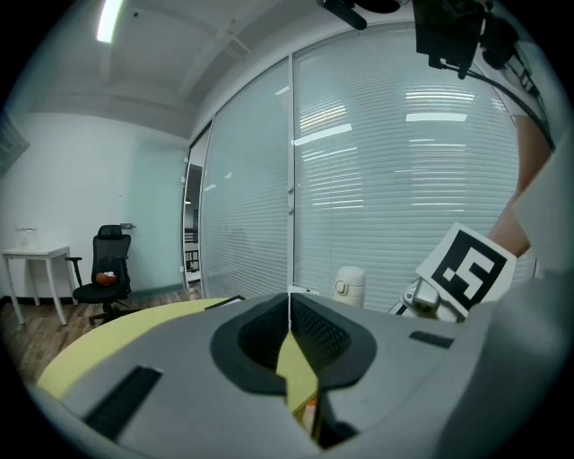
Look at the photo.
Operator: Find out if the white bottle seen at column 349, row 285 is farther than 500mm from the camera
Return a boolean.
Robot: False
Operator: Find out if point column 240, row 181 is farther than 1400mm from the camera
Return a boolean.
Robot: False
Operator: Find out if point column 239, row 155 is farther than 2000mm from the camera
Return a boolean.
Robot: False
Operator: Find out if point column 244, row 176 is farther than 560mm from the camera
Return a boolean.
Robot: True
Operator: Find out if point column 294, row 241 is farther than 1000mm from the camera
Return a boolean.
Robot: False
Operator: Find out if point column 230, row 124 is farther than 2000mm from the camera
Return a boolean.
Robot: False
